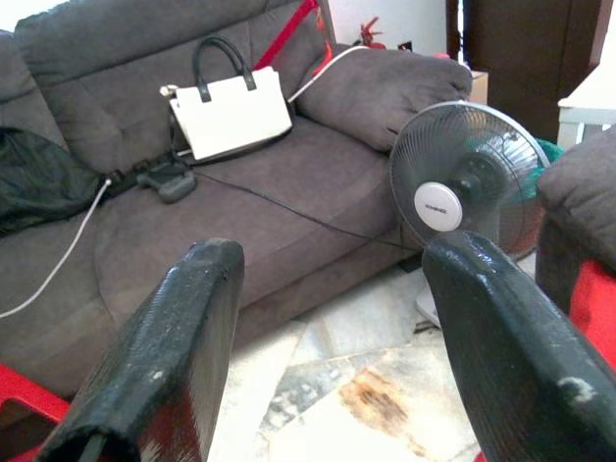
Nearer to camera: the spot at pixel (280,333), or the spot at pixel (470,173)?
the spot at pixel (470,173)
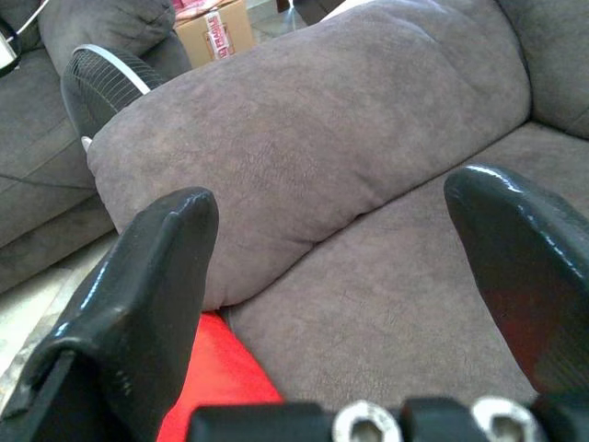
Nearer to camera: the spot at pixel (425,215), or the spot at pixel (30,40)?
the spot at pixel (425,215)
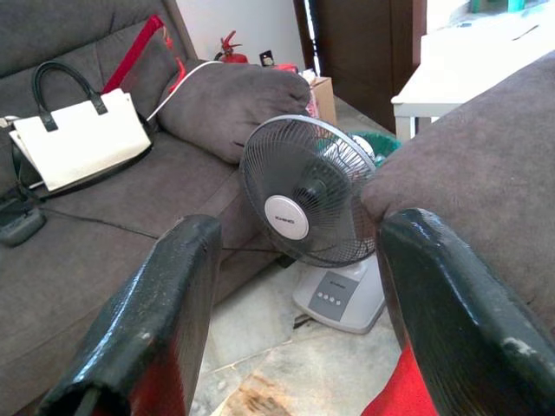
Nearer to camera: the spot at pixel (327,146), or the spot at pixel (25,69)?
the spot at pixel (327,146)
